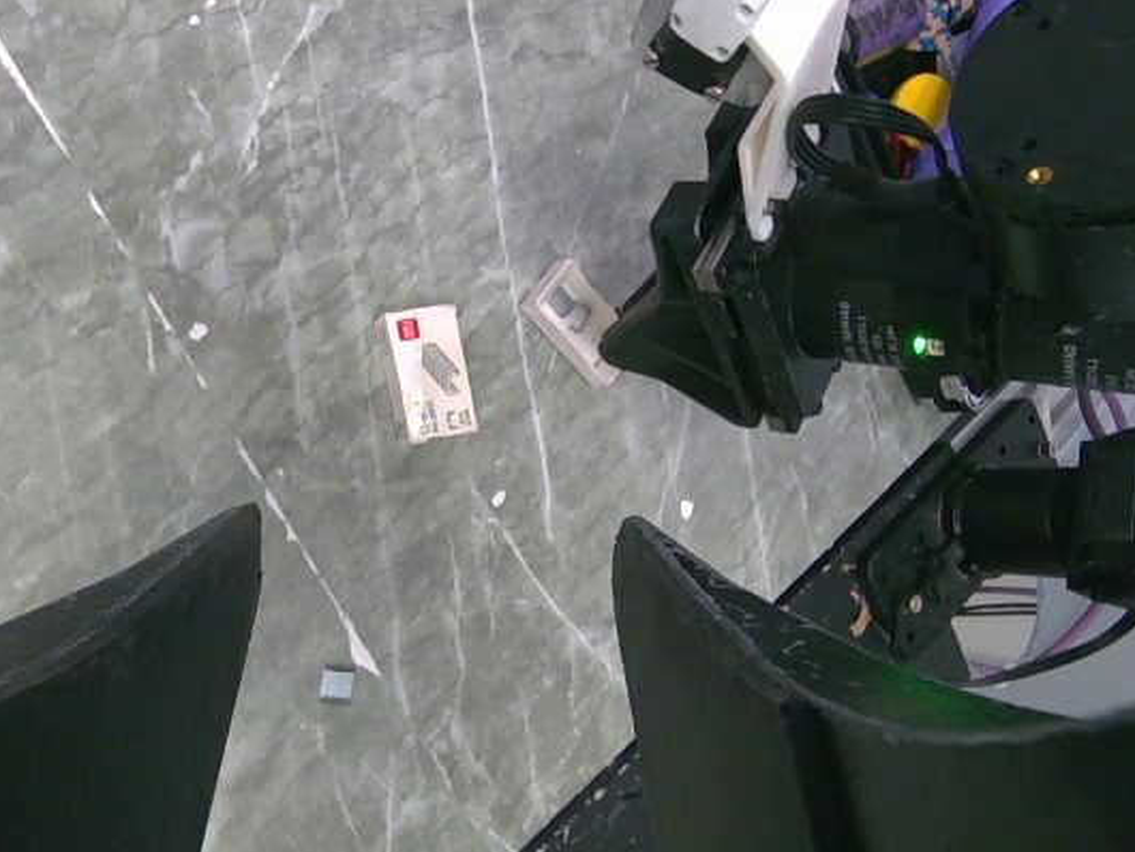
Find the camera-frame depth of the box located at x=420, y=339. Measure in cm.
about 33.5 centimeters
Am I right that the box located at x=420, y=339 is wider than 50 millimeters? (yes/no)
no
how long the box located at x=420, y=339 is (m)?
about 0.052 meters
